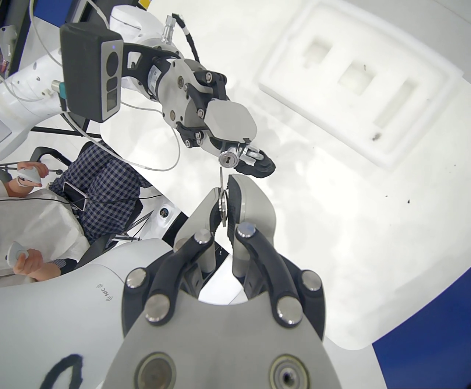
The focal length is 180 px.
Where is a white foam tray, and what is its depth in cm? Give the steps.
Location: (350, 72)
Opposite edges: (325, 130), (392, 25)
Size in pixels = √((392 - 325)² + (130 - 25)²) = 125 px
Physical size ≈ 21.8 cm
Depth = focal length · physical size / size in pixels = 180 · 21.8 / 125 = 31.4 cm
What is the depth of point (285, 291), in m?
0.061
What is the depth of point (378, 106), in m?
0.305
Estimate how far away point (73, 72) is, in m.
0.121
